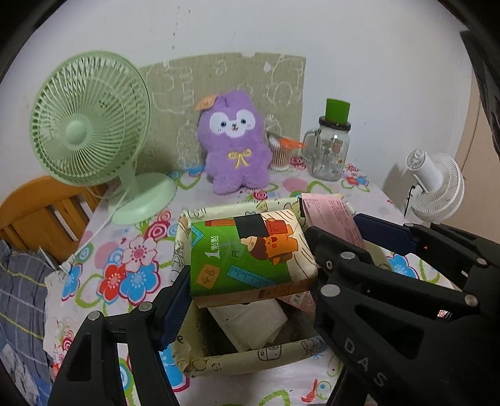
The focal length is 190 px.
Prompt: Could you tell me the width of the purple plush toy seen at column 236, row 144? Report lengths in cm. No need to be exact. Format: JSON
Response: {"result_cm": 12}

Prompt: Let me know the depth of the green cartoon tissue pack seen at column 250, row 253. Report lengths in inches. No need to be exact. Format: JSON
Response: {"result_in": 4}

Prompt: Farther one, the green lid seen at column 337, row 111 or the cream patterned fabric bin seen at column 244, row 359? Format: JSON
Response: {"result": "green lid"}

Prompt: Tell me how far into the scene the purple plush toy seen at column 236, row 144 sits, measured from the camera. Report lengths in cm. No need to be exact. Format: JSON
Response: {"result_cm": 35}

